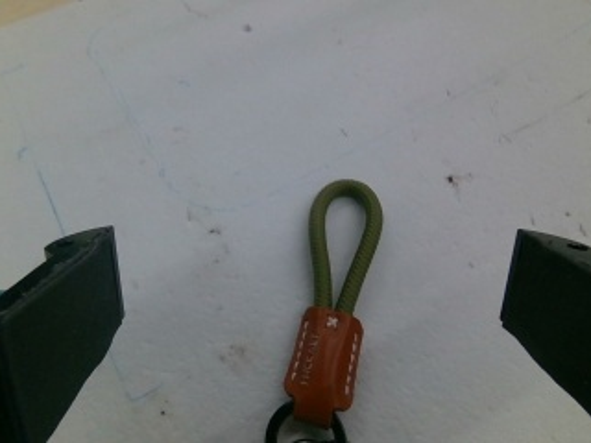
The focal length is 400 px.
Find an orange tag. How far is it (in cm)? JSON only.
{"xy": [324, 362], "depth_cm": 14.2}
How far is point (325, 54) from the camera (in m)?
0.238
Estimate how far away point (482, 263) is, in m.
0.171
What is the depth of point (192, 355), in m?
0.158
